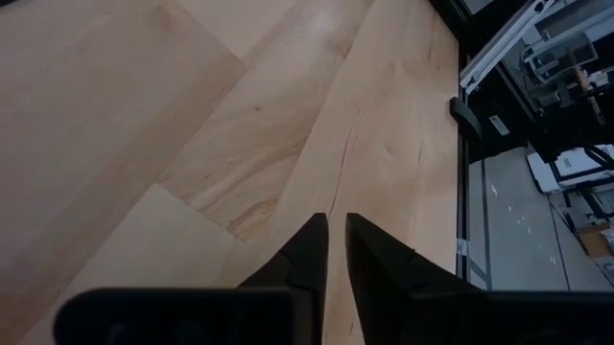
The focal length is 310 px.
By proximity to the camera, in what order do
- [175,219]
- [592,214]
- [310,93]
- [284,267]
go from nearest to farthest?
[284,267], [175,219], [310,93], [592,214]

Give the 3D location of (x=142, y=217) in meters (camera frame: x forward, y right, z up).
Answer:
(0.106, -0.058, -0.014)

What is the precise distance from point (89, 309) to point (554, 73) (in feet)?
15.301

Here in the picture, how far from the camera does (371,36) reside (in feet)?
0.895

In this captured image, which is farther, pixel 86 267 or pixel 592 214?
pixel 592 214

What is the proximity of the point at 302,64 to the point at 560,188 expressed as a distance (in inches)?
173.73

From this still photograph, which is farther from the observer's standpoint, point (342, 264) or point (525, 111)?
point (525, 111)

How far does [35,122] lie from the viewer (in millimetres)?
96

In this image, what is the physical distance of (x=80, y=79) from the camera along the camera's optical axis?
0.108 meters

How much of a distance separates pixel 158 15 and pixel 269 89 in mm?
60

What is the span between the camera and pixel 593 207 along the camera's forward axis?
358.0 centimetres

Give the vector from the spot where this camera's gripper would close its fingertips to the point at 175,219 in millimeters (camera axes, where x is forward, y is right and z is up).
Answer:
(4, -59, 3)

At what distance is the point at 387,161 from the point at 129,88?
160 millimetres

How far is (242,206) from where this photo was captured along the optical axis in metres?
0.133

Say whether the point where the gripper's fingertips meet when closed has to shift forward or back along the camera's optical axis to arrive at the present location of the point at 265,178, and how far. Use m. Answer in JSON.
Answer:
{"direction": "forward", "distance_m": 0.036}

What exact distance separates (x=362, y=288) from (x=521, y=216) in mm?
3513

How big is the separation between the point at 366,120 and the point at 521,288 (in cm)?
282.9

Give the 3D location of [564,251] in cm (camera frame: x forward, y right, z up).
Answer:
(342.7, 284.8, -84.5)

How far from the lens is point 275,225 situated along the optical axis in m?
0.140

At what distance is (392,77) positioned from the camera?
0.272m

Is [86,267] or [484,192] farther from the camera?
[484,192]

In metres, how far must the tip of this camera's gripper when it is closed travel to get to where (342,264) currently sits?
0.055

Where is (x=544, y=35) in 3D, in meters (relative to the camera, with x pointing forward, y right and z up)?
(3.590, 2.748, 1.638)

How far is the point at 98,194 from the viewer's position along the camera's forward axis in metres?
0.100

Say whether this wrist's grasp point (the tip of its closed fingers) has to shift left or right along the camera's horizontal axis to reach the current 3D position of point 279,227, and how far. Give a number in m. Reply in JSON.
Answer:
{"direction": "left", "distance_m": 0.024}

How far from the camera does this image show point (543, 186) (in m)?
3.587

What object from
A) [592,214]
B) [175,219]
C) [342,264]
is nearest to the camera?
[175,219]
